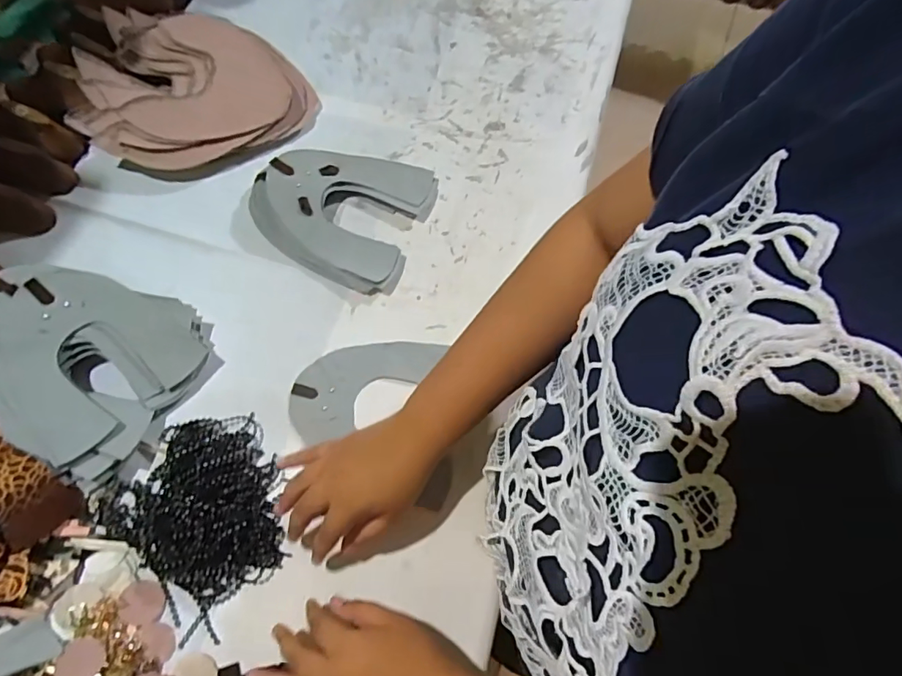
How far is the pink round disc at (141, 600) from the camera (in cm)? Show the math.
Endpoints: (118, 602), (165, 602)
Physical span ≈ 3.9 cm
Span in pixels = 165 - 118 = 47 px
Focal length ≈ 500 px
Depth = focal length · physical span / span in pixels = 500 · 3.9 / 47 = 41.5 cm
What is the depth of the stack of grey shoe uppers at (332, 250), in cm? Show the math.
Endpoints: (251, 188), (404, 261)
Physical span ≈ 18.4 cm
Span in pixels = √((404 - 251)² + (261 - 188)²) = 170 px
Depth = focal length · physical span / span in pixels = 500 · 18.4 / 170 = 54.1 cm
